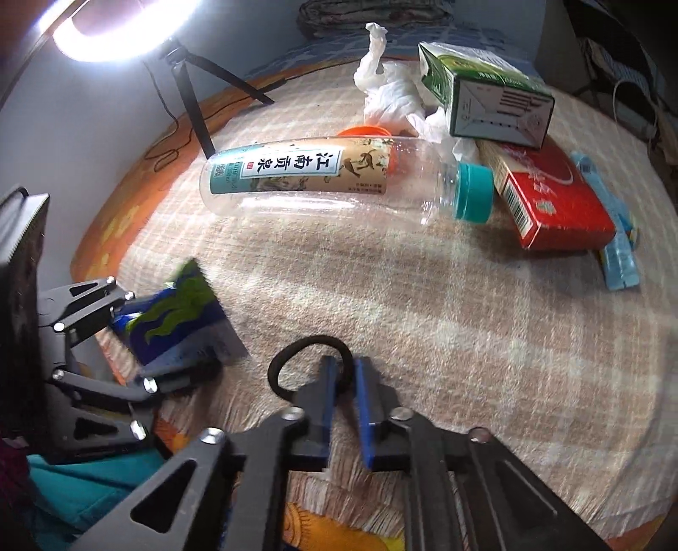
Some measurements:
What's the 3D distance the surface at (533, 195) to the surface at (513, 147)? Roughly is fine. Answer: 4 cm
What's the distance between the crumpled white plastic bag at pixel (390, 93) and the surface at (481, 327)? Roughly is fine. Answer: 18 cm
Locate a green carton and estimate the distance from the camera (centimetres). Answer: (487, 98), 9 cm
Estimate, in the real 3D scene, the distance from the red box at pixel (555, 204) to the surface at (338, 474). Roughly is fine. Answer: 18 cm
